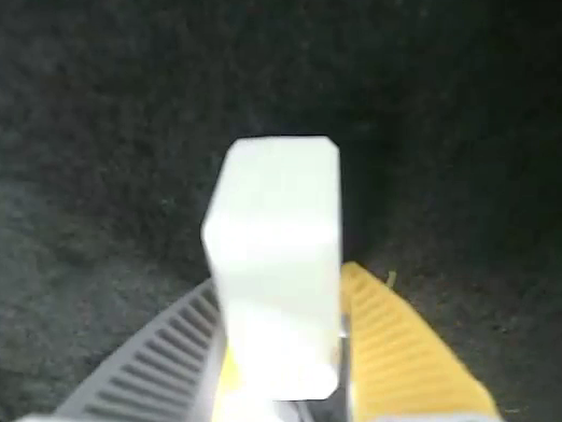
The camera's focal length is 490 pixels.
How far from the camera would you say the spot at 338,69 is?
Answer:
The spot at 338,69 is at a depth of 8.9 cm.
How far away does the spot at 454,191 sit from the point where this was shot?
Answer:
In camera coordinates, the spot at 454,191 has a depth of 10.7 cm.
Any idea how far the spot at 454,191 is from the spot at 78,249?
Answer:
Between the spot at 454,191 and the spot at 78,249, the distance is 8.2 cm.
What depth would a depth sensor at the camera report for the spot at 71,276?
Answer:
The depth of the spot at 71,276 is 11.0 cm.
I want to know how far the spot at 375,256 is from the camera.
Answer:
Measured from the camera, the spot at 375,256 is 11.5 cm away.
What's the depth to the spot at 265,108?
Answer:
The spot at 265,108 sits 9.2 cm from the camera.
